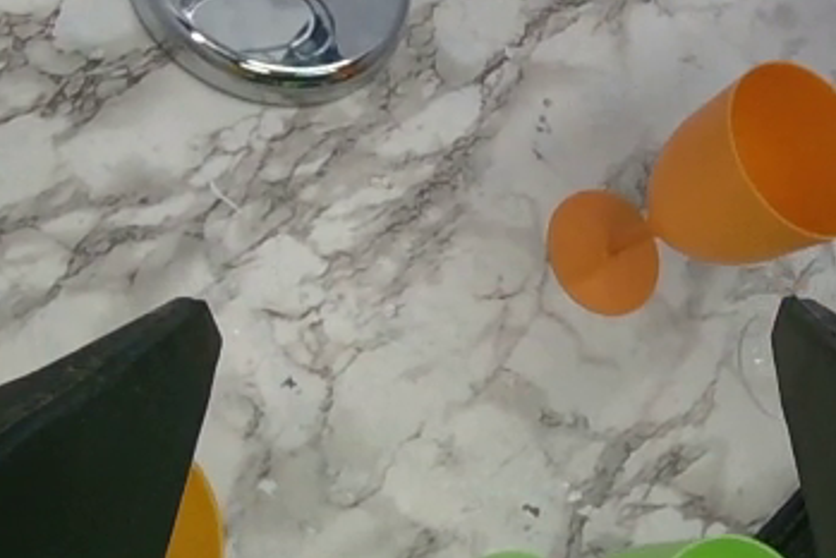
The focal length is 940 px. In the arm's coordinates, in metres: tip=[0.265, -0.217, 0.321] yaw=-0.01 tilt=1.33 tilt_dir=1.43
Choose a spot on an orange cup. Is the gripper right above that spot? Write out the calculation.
Orange cup: at (794, 142)
Where the gripper would land: (184, 510)
Error right in the picture: about 0.235 m
Error up in the picture: about 0.167 m
Picture right, in the arm's axes = (cos(yaw), sin(yaw)) = (cos(-0.01), sin(-0.01)) = (1.000, -0.010)
Picture up, in the arm's axes = (-sin(yaw), cos(yaw)) = (0.010, 1.000)
Move = error right * picture right + error up * picture up = 0.235 * (1.000, -0.010) + 0.167 * (0.010, 1.000) = (0.237, 0.165) m
Goal = tip + move = (0.265, -0.217) + (0.237, 0.165) = (0.502, -0.052) m
Length of the move = sqrt(0.237^2 + 0.165^2) = 0.289 m
Lined up (within 0.02 m)? 0.289 >= 0.02, so no
